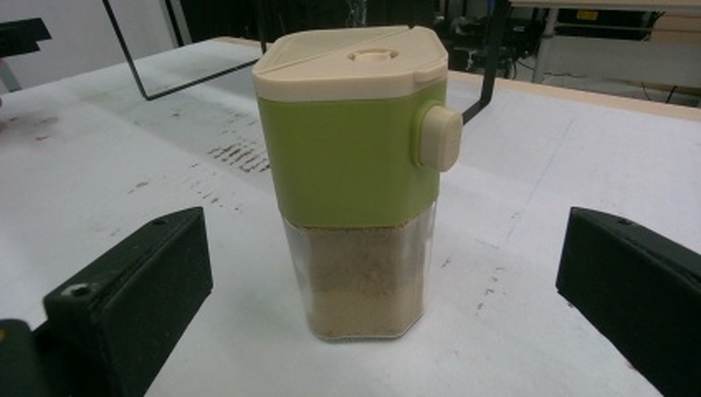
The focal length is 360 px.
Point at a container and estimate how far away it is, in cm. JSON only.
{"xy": [364, 129], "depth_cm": 10.4}
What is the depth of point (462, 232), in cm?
22.5
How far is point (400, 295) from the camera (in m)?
0.151
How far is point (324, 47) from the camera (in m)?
0.123
